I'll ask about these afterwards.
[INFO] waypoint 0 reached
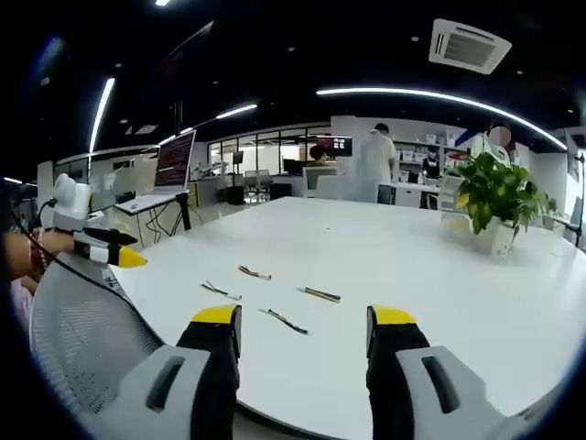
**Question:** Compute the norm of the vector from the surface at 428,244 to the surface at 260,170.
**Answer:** 6.09 meters.

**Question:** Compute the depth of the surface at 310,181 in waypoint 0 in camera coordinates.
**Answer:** 2.33 meters.

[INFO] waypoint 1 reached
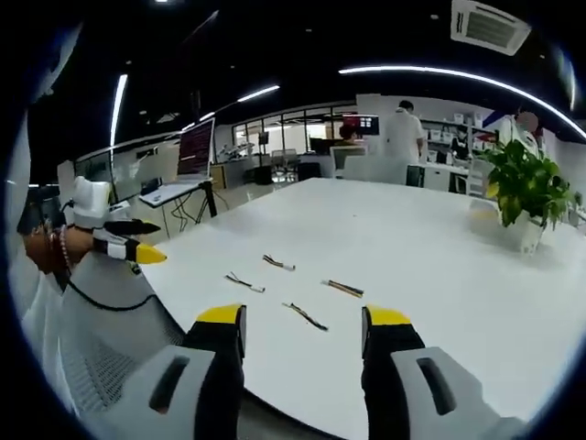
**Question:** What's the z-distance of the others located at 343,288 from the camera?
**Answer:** 0.32 meters.

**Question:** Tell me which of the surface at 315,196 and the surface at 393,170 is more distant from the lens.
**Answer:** The surface at 393,170.

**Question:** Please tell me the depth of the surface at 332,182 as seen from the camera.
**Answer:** 1.17 meters.

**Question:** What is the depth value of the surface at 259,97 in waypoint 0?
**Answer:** 4.13 meters.

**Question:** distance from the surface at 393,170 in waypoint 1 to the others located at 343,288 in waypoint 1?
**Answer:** 1.06 meters.

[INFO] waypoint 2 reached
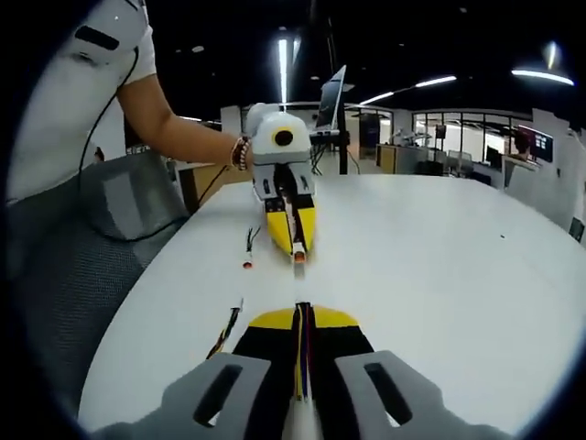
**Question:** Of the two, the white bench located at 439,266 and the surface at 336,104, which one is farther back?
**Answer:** The surface at 336,104.

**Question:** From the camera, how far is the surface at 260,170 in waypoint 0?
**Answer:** 6.08 meters.

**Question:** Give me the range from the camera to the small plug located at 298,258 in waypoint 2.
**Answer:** 0.19 meters.

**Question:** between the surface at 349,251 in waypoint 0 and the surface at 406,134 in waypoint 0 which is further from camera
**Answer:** The surface at 406,134 in waypoint 0.

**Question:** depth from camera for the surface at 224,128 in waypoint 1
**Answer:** 5.71 meters.

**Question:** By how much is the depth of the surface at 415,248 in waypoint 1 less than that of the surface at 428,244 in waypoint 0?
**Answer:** 0.11 meters.

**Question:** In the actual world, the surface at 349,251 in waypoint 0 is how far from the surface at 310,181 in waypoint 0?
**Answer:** 1.93 meters.

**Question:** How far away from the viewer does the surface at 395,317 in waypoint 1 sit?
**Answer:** 0.08 meters.

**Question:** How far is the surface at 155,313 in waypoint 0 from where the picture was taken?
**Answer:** 0.24 meters.

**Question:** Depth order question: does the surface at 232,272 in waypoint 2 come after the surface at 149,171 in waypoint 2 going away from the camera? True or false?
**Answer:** False.

